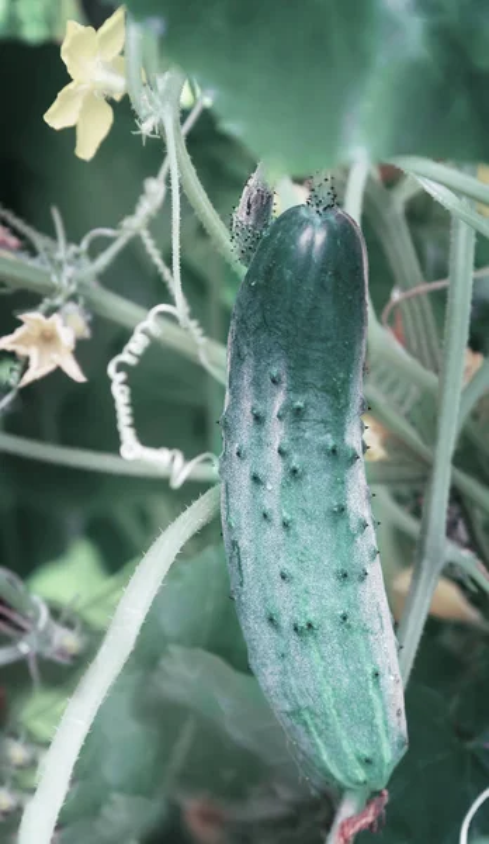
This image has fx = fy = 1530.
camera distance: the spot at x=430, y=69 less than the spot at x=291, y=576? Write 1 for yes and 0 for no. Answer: 1
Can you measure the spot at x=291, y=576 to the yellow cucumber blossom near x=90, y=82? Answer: roughly 12.6cm
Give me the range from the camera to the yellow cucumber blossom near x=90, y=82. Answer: I'd estimate 36.4cm.
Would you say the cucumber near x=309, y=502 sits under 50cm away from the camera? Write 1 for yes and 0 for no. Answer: 1
